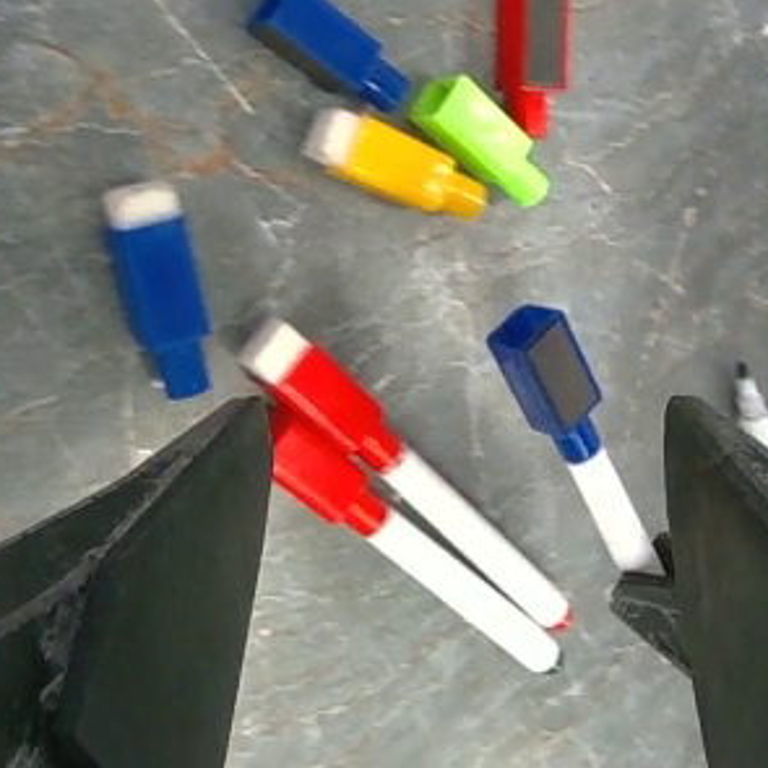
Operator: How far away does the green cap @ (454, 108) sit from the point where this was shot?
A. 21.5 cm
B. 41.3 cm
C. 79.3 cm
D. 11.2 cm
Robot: A
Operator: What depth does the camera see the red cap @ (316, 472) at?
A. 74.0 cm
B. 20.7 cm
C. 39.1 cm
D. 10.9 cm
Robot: B
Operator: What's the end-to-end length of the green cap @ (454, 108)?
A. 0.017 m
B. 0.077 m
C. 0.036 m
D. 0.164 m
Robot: C
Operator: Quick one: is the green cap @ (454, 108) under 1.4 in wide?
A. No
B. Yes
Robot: B
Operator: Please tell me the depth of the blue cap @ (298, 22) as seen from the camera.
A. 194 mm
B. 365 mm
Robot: A
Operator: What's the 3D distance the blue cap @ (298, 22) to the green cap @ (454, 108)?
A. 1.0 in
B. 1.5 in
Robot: B
